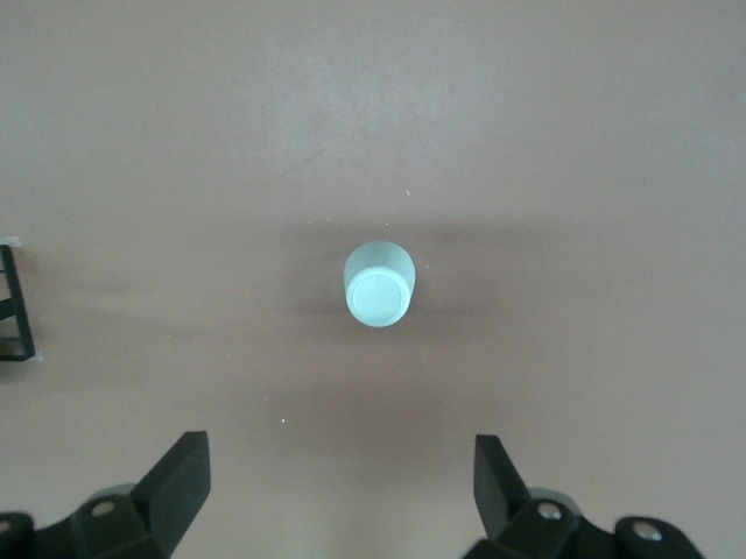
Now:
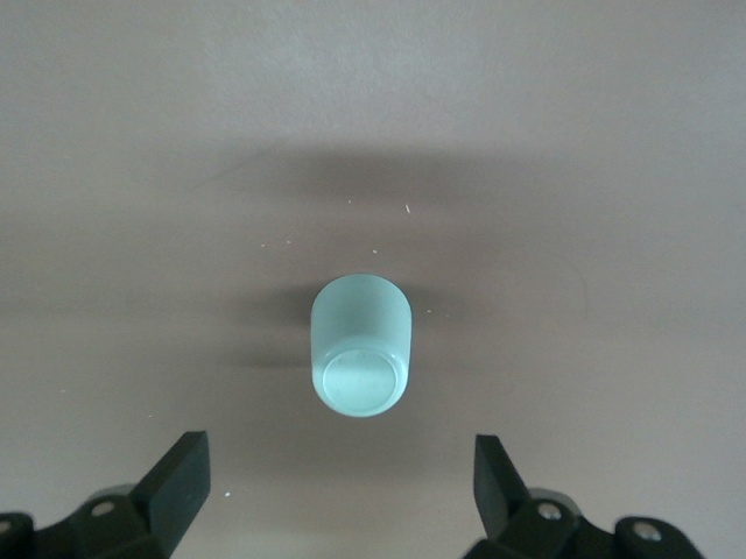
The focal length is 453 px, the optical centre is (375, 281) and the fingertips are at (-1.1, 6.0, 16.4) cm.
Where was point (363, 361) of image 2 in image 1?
[379, 282]
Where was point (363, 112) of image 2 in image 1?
[374, 129]
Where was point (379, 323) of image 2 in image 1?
[390, 261]
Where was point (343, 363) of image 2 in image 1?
[366, 285]
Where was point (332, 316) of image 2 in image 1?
[358, 259]
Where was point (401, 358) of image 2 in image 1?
[406, 284]
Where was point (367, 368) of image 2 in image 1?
[382, 288]
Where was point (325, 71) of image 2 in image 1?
[349, 104]
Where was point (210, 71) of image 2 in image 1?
[275, 109]
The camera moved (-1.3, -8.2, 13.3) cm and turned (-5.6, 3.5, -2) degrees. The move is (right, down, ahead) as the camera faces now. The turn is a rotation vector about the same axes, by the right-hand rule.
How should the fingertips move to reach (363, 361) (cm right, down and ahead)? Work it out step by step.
In image 1: (379, 282)
Lens distortion: small
Corrected for the turn = (379, 282) rotated by (5.6, -3.5, 2) degrees = (352, 237)
Shift in y = 237 - 361 = -124 px
Pixels from centre = 237 - 281 = -44 px
Depth = (focal length * move down - pixels from centre * move ahead) / shift = (453 * (-8.2) - (-44) * 13.3) / (-124) = (-3714.6 - (-585.2)) / (-124) = -3129.4 / (-124) = 25.2 cm
Right of the camera = (x - centre x) * depth / focal length = (363 - 375) * 25.2 / 453 = -0.7 cm
Down from the camera = (y - centre y) * depth / focal length = (361 - 281) * 25.2 / 453 = 4.5 cm
Offset = (right, down, depth) - fingertips = (-0.7, 4.5, 25.2) - (-1.1, 6.0, 16.4) = (0.4, -1.5, 8.8) cm
If I closed now, would that point be between the fingertips? no
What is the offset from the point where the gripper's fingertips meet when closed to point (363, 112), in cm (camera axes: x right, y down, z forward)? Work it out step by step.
In image 1: (374, 129)
Lens distortion: small
Corrected for the turn = (374, 129) rotated by (5.6, -3.5, 2) degrees = (352, 77)
Shift in y = 77 - 112 = -35 px
Pixels from centre = 77 - 281 = -204 px
Depth = (focal length * move down - pixels from centre * move ahead) / shift = (453 * (-8.2) - (-204) * 13.3) / (-35) = (-3714.6 - (-2713.2)) / (-35) = -1001.4 / (-35) = 28.6 cm
Right of the camera = (x - centre x) * depth / focal length = (363 - 375) * 28.6 / 453 = -0.8 cm
Down from the camera = (y - centre y) * depth / focal length = (112 - 281) * 28.6 / 453 = -10.7 cm
Offset = (right, down, depth) - fingertips = (-0.8, -10.7, 28.6) - (-1.1, 6.0, 16.4) = (0.3, -16.7, 12.2) cm
If I closed now, would that point be between the fingertips? no
